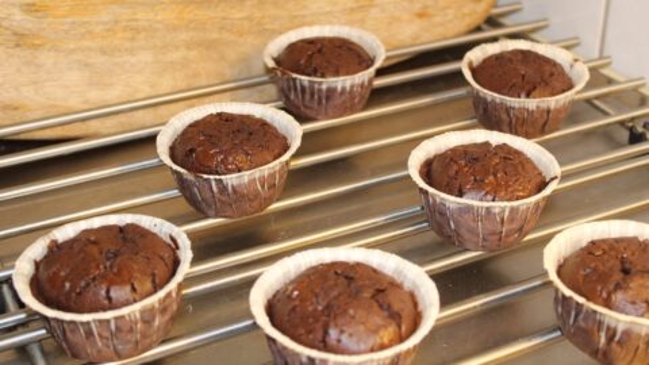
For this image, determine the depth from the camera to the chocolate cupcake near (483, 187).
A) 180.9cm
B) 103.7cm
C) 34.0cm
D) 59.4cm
D
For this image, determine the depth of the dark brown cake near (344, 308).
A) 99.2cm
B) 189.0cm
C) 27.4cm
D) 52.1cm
D
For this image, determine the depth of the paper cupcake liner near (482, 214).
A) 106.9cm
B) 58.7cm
B
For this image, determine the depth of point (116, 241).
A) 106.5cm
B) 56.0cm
B
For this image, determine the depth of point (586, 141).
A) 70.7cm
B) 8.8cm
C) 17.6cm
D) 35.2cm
A
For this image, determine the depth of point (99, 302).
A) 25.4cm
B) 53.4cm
B
